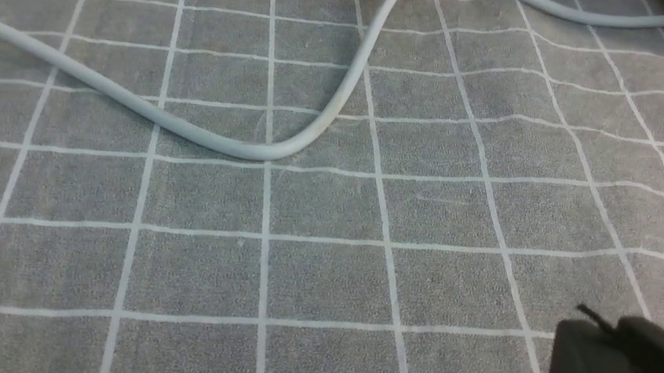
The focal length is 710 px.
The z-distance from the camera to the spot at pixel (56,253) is 23.3 centimetres.
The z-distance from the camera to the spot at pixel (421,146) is 31.8 centimetres.
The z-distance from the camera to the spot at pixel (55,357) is 20.7 centimetres.
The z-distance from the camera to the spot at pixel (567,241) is 29.5 centimetres.
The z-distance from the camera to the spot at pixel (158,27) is 33.8 centimetres.
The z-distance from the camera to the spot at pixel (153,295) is 23.0 centimetres.
